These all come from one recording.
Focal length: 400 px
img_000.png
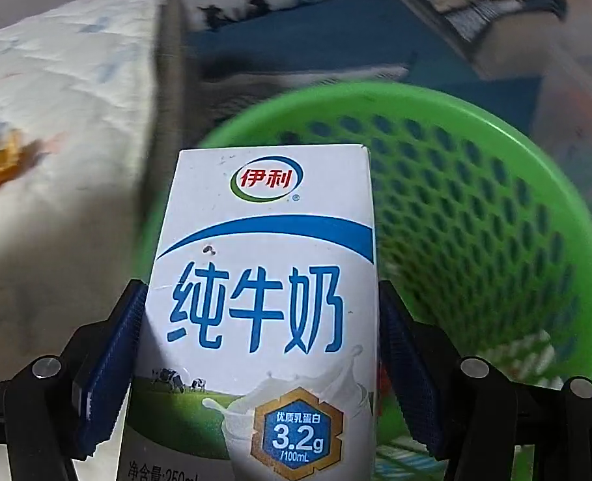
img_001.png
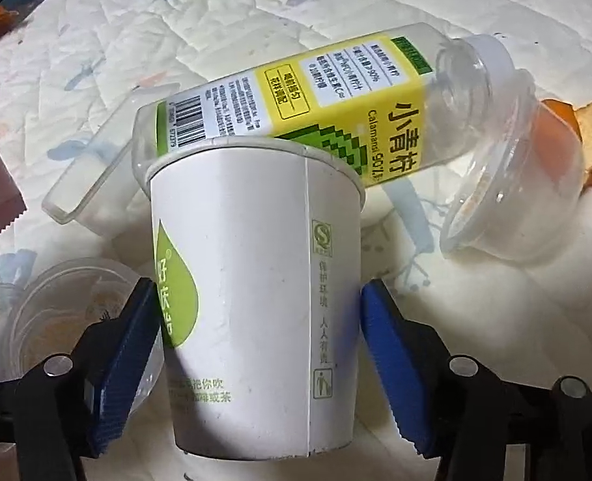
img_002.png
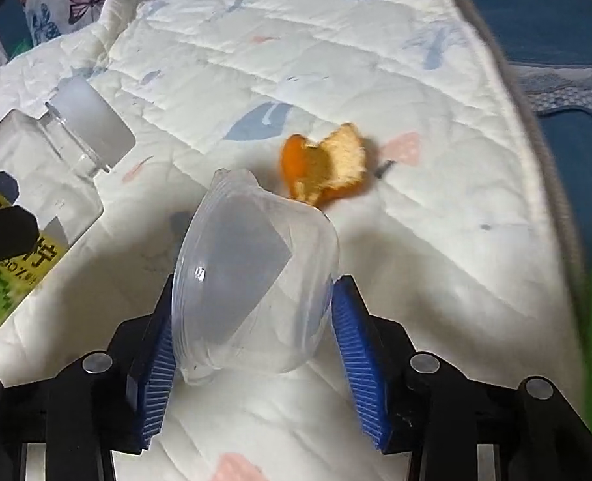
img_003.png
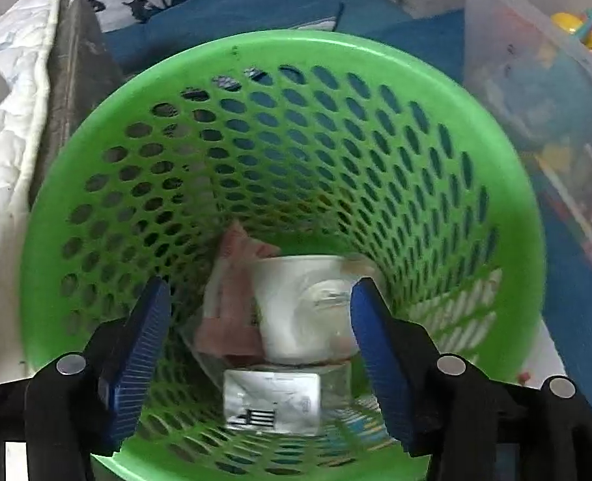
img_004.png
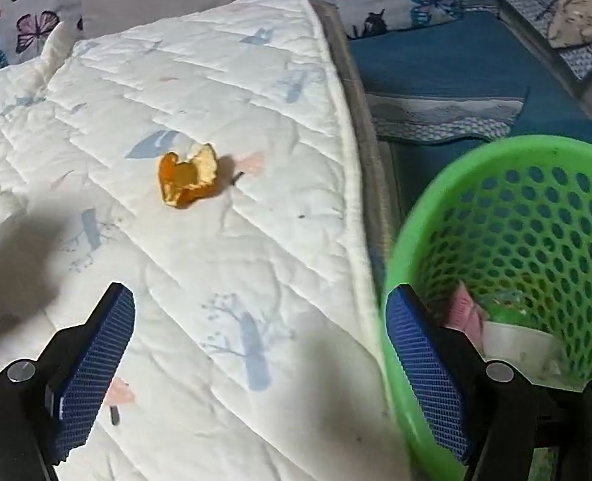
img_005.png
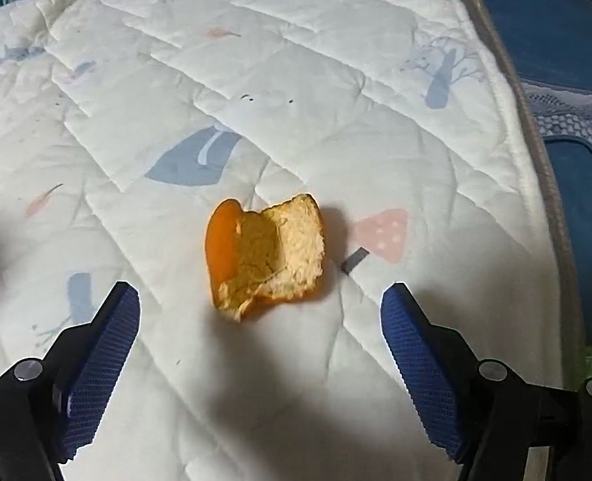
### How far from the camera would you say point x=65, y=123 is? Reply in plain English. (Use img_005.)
Roughly 0.227m from the viewpoint.

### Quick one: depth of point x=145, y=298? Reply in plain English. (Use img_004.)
I'd say 0.239m.

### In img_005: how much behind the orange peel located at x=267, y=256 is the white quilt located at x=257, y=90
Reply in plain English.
The white quilt located at x=257, y=90 is farther by 0.067m.

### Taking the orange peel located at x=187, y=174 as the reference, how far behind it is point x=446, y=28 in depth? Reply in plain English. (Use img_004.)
My estimate is 0.704m.

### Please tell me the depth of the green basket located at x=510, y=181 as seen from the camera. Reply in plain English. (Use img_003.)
I'd say 0.180m.

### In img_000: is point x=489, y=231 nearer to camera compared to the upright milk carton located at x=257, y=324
No

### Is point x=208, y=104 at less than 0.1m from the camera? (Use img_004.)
No

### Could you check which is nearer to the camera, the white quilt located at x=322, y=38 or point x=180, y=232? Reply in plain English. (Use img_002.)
The nearer one is point x=180, y=232.

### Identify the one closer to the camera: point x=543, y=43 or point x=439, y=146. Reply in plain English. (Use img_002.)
Should be point x=439, y=146.

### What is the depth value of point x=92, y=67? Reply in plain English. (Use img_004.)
0.455m.

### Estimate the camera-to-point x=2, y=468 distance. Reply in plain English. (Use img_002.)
Somewhere near 0.053m.

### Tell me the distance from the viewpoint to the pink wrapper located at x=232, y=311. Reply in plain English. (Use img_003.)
It's about 0.319m away.

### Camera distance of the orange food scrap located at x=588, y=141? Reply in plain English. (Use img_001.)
0.141m from the camera.

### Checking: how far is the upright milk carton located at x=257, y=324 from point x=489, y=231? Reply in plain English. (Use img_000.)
About 0.248m apart.

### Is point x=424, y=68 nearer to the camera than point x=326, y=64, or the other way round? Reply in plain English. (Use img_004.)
Point x=326, y=64.

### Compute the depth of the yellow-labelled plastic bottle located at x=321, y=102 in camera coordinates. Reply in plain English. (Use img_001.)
The depth is 0.132m.

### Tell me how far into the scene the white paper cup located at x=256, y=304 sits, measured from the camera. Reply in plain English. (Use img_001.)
0.096m from the camera.

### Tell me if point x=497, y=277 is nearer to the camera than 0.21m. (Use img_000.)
No

